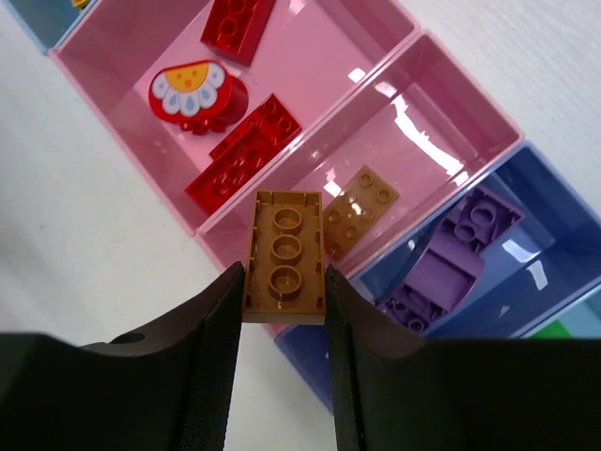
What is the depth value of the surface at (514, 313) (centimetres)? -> Estimated at 19.8 cm.
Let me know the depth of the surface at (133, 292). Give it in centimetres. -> Estimated at 31.0 cm.
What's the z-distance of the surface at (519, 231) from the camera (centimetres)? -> Roughly 24.0 cm from the viewpoint.
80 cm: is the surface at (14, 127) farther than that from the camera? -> no
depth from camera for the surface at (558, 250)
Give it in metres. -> Looks like 0.223 m.
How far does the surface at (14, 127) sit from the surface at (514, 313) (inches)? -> approx 16.4 in
